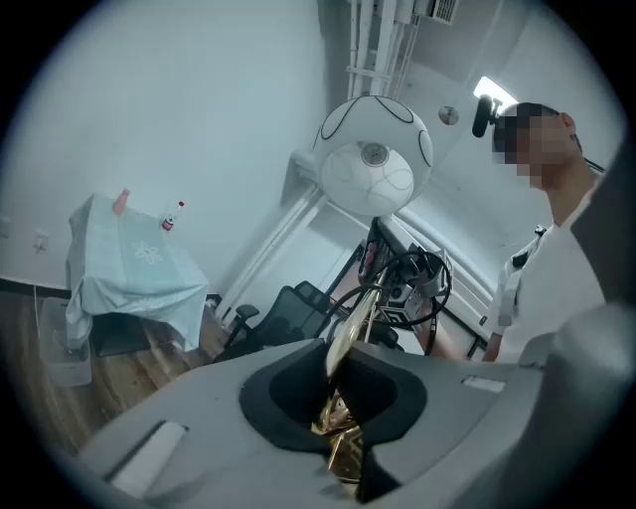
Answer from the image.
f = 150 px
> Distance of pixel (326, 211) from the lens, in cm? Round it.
That's 187 cm.
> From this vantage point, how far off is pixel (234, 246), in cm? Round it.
Its depth is about 160 cm.
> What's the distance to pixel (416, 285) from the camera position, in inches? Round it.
The camera is 8 in from pixel (416, 285).
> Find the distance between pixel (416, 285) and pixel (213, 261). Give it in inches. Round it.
Best guess: 71 in.
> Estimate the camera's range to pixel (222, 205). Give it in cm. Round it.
The camera is 115 cm from pixel (222, 205).
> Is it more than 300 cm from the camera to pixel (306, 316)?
no
